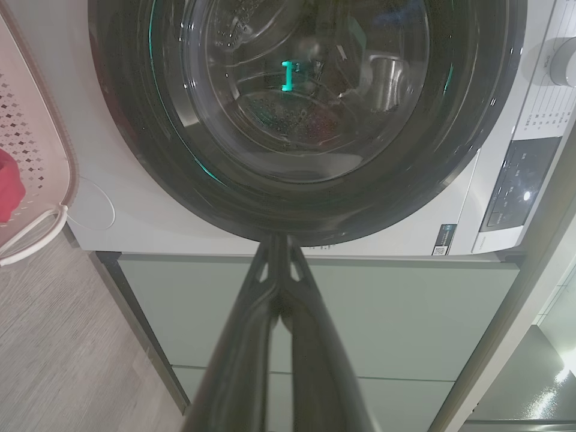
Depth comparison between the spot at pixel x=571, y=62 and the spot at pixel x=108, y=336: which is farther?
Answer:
the spot at pixel x=108, y=336
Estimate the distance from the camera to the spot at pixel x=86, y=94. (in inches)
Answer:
~16.7 in
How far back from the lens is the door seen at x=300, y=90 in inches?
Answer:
~17.0 in
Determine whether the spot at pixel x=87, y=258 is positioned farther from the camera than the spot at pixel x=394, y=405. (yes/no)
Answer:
no
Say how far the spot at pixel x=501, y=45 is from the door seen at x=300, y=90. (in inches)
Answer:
~9.6 in
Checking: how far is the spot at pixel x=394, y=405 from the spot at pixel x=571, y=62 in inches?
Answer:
~36.3 in
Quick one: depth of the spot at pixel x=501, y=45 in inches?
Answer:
~12.3 in
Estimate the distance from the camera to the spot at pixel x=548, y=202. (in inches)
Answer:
~19.0 in
